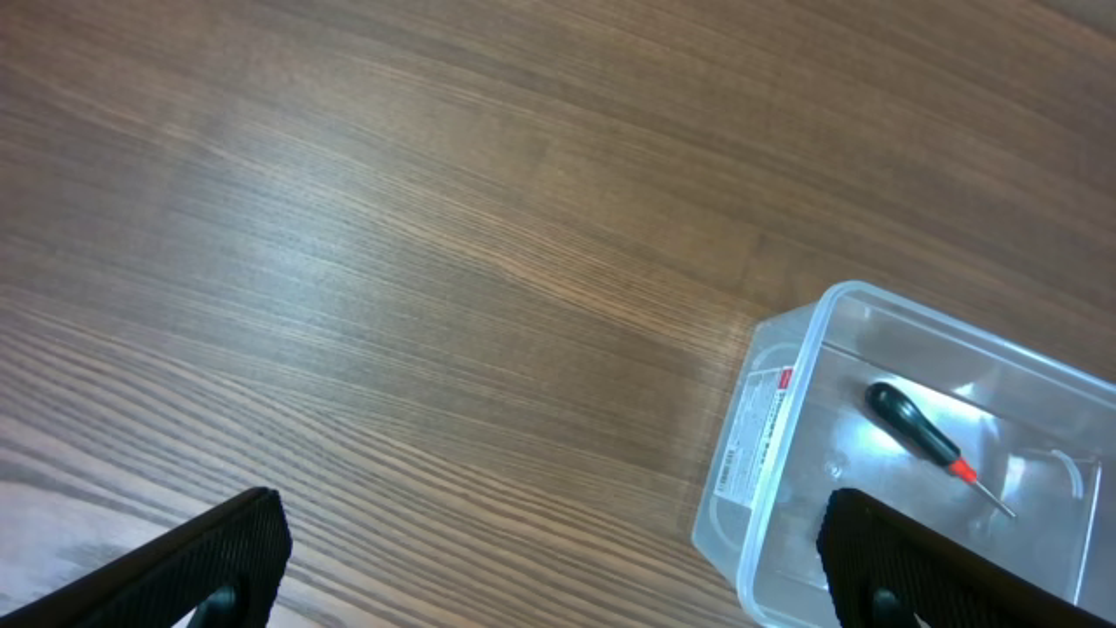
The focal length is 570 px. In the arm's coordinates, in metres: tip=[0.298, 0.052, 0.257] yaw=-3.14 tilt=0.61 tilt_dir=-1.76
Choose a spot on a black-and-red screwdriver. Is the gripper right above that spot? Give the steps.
Black-and-red screwdriver: at (890, 402)
Spot straight below the gripper: (500, 427)
Error right in the image ≈ 0.263 m
Error up in the image ≈ 0.019 m
Image right, in the arm's axes = (cos(yaw), sin(yaw)) = (cos(-3.14), sin(-3.14)) = (-1.000, -0.002)
Image up, in the arm's axes = (-sin(yaw), cos(yaw)) = (0.002, -1.000)
Move = error right · image right + error up · image up = 0.263 · (-1.000, -0.002) + 0.019 · (0.002, -1.000) = (-0.263, -0.020) m
New position = tip + move = (0.298, 0.052) + (-0.263, -0.020) = (0.035, 0.032) m
Distance to move = √((-0.263)² + (-0.020)²) = 0.264 m
Lined up (within 0.02 m)? 0.264 ≥ 0.02, so no
